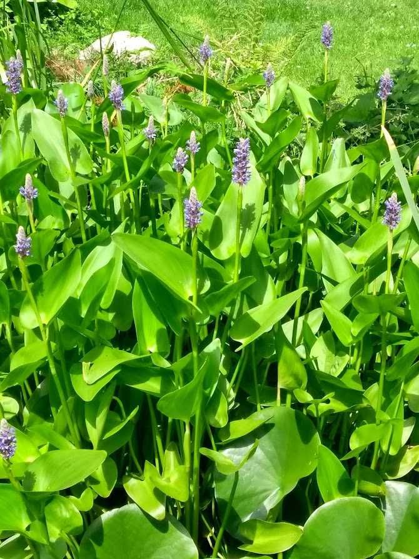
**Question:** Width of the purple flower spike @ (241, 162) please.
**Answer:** 3 centimetres

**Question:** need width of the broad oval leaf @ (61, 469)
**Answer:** 7 centimetres

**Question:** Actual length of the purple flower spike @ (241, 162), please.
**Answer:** 8 centimetres

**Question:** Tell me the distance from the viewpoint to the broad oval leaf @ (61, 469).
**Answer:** 182 centimetres

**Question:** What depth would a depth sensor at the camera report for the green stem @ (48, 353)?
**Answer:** 188 centimetres

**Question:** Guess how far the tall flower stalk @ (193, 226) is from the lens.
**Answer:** 180 centimetres

